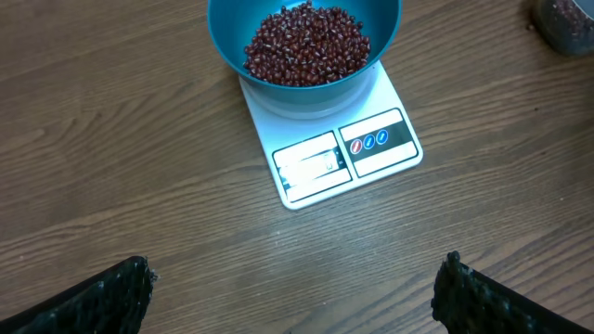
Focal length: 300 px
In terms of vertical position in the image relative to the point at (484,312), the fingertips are further up.
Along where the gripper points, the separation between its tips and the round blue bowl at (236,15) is 261 mm.
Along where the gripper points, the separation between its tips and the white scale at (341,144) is 218 mm.
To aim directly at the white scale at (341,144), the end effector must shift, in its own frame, down.
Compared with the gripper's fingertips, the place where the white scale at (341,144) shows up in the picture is higher.
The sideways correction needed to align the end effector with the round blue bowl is 61 mm to the left.
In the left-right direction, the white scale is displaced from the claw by 44 mm to the right.
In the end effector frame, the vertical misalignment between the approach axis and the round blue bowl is 77 mm up.
